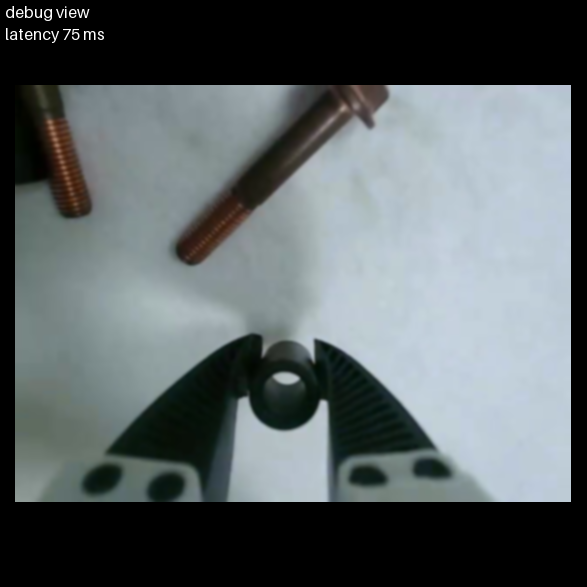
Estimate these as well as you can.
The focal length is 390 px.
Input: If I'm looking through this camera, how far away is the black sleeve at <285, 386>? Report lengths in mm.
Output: Approximately 127 millimeters.
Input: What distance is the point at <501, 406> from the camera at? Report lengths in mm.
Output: Approximately 162 millimeters.
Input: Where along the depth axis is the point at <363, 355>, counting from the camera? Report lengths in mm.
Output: Approximately 153 millimeters.
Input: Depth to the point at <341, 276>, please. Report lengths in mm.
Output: Approximately 138 millimeters.
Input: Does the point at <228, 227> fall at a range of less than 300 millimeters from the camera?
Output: Yep.
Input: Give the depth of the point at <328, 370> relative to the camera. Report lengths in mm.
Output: Approximately 114 millimeters.
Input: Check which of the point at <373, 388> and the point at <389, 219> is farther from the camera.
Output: The point at <389, 219>.
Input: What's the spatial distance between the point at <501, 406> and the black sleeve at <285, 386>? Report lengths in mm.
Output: Approximately 97 millimeters.
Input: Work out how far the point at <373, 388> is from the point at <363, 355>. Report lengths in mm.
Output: Approximately 48 millimeters.
